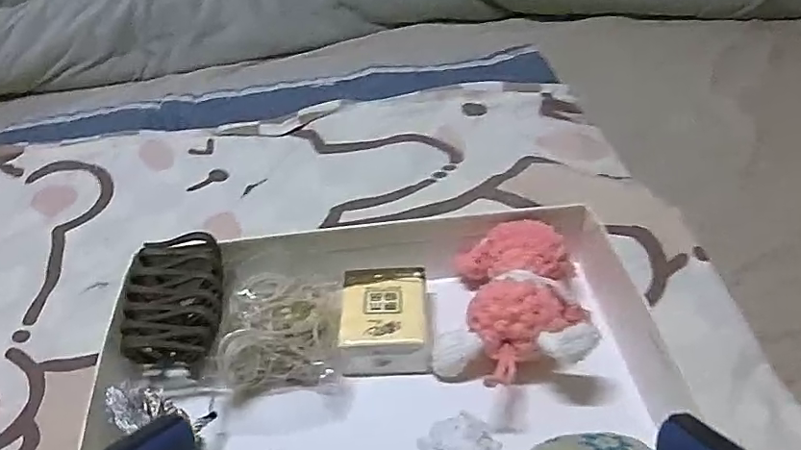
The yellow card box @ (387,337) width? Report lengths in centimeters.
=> 5.3 cm
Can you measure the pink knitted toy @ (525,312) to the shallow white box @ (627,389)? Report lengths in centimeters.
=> 8.3 cm
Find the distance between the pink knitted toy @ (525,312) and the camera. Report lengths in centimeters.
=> 40.7 cm
